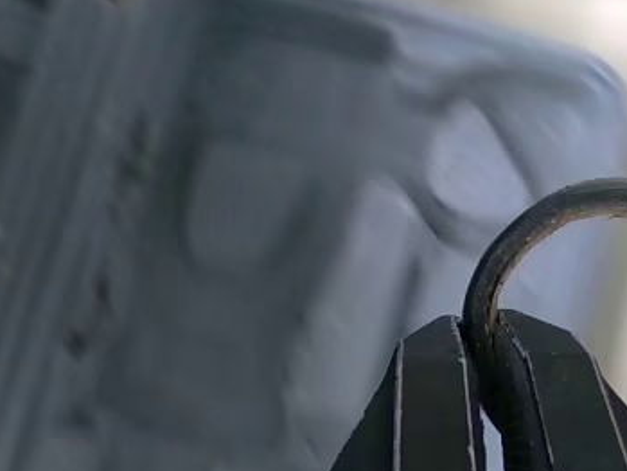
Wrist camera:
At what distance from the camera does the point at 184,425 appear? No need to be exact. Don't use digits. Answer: One hundred seventy-three millimetres.
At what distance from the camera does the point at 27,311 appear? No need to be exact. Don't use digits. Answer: One hundred seventy-four millimetres.
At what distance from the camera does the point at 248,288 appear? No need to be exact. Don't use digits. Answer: One hundred seventy-six millimetres.
